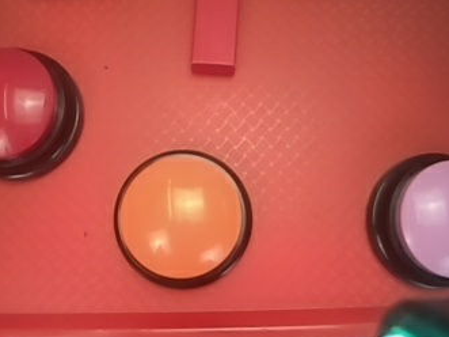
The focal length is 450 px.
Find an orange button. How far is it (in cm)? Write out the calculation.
Location: (183, 208)
Opposite edges: (135, 266), (229, 172)
Size in the image = √((229 − 135)² + (266 − 172)²) = 133 px
Physical size ≈ 7.6 cm
Depth = focal length × physical size / size in the image = 450 × 7.6 / 133 = 25.7 cm
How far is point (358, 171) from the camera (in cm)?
29.4
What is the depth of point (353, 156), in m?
0.29
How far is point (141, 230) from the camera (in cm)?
25.3
